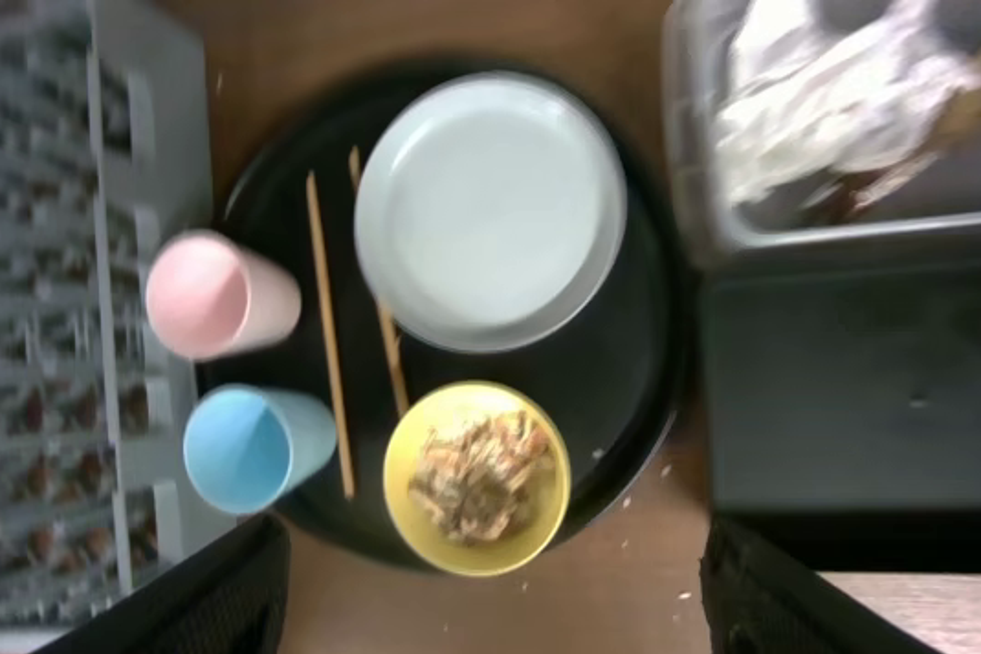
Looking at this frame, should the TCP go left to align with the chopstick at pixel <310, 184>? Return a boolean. True
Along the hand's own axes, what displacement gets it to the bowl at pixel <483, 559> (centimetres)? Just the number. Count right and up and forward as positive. -0.7, -22.6, 21.8
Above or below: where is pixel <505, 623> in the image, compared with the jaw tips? Below
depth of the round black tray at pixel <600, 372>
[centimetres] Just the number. 40.6
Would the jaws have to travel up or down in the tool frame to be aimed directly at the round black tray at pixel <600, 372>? down
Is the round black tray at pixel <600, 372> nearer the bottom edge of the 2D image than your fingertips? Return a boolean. False
